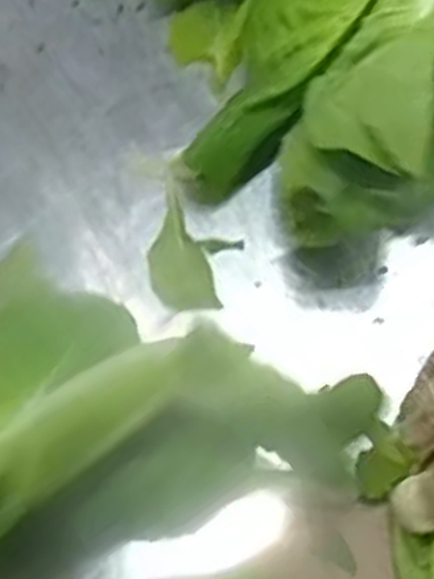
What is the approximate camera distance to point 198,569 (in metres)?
0.431

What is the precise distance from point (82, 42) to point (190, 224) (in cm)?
12.1

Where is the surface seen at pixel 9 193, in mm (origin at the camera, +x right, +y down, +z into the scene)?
(-104, -48, 504)

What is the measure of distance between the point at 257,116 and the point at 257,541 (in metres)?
0.201

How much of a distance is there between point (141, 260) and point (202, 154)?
5.9 centimetres

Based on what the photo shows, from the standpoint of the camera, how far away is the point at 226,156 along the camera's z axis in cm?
49.0

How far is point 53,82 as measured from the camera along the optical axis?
52.5 centimetres

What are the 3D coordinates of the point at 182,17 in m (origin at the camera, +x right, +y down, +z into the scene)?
(-0.018, -0.146, 0.538)

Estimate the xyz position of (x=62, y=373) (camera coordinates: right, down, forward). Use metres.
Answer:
(-0.069, 0.038, 0.449)

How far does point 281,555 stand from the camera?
42.9 cm

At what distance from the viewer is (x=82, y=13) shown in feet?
1.772

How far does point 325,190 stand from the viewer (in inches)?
19.66

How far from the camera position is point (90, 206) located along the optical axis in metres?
0.498

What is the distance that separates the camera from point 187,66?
1.730ft

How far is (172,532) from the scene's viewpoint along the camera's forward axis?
0.437 meters
